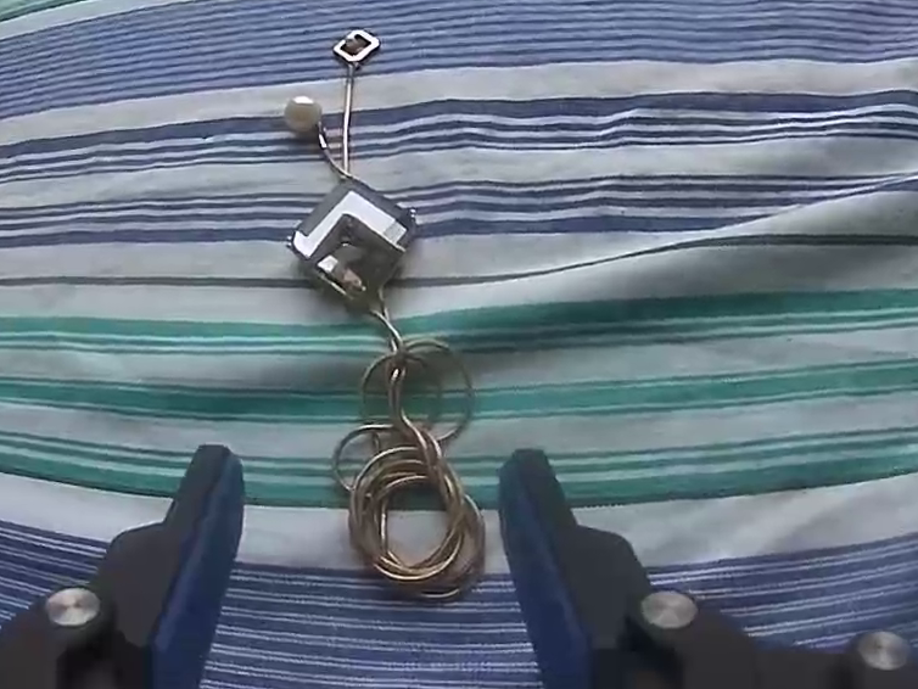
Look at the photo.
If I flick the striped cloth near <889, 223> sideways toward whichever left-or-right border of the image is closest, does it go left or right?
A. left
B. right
B

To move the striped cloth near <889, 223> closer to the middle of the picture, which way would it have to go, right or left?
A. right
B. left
B

